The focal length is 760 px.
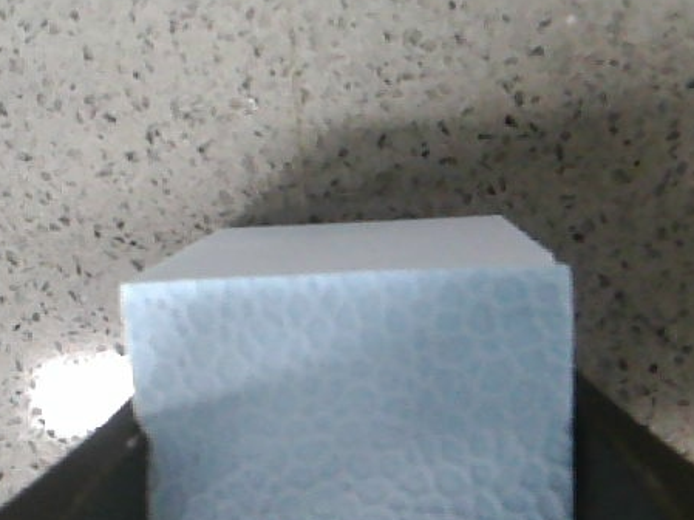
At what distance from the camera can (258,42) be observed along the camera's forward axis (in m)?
0.156

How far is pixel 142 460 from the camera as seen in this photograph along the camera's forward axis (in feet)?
0.318

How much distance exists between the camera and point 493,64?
15.3 centimetres

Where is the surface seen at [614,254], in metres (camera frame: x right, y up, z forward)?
(0.055, 0.001, 0.157)

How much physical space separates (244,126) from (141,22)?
0.030 metres

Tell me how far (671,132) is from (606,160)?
0.014 m

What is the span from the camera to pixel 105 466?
8.9 cm

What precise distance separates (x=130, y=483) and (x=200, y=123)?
0.087 meters

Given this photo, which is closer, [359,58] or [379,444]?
[379,444]

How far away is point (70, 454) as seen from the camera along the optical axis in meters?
0.093

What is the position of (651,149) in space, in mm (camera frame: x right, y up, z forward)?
(62, 22, 153)

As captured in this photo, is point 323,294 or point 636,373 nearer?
point 323,294

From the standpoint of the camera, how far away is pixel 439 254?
0.359ft

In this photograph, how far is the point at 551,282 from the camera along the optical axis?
0.313 ft

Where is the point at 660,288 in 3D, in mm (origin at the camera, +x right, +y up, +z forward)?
(65, -6, 157)

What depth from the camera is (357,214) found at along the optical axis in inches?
6.30

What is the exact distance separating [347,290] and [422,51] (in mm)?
75

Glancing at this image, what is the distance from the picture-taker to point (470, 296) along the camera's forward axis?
96 mm

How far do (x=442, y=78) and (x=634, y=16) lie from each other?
3.9 cm

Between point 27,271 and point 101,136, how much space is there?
34 mm

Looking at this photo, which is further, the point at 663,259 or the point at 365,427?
the point at 663,259
